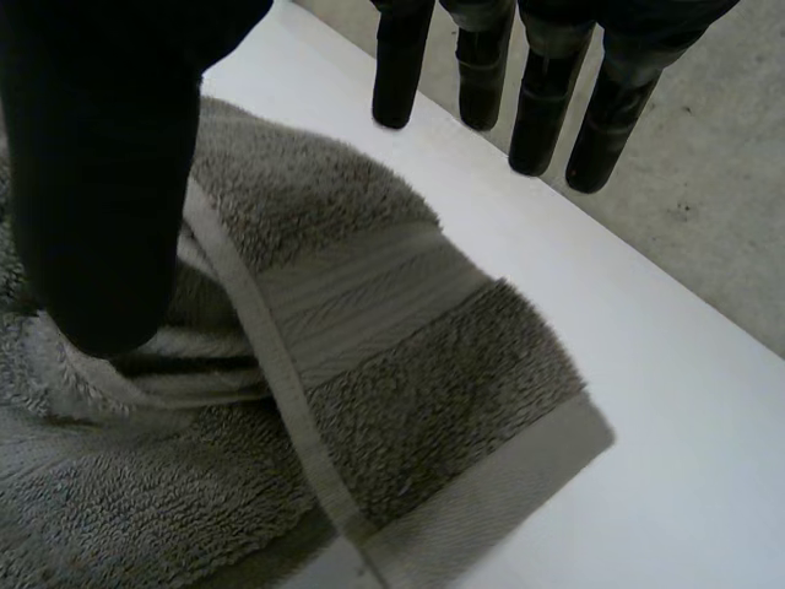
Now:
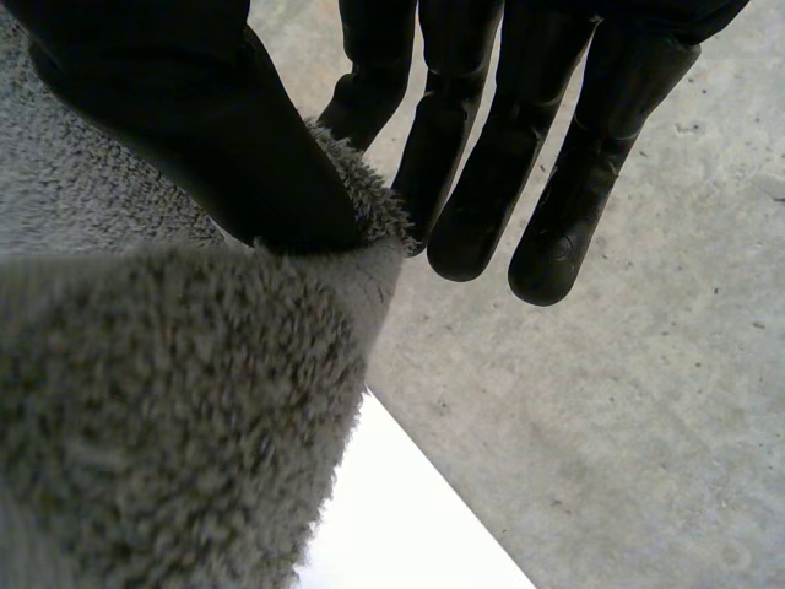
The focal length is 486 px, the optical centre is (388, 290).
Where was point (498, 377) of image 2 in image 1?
[769, 153]
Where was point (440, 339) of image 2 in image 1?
[676, 126]
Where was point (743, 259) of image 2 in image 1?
out of view
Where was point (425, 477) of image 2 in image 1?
[675, 292]
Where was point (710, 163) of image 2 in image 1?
out of view
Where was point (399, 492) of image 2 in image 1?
[653, 306]
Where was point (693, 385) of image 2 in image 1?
out of view
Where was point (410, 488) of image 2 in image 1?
[664, 302]
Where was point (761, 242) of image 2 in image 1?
out of view
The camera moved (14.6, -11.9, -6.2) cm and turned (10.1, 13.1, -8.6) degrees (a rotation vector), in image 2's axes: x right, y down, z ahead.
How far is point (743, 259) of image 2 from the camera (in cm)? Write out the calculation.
Match in image 1: out of view, so can't triangulate
Estimated depth ≈ 56.7 cm
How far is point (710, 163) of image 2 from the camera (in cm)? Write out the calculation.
Match in image 1: out of view, so can't triangulate
Estimated depth ≈ 58.1 cm
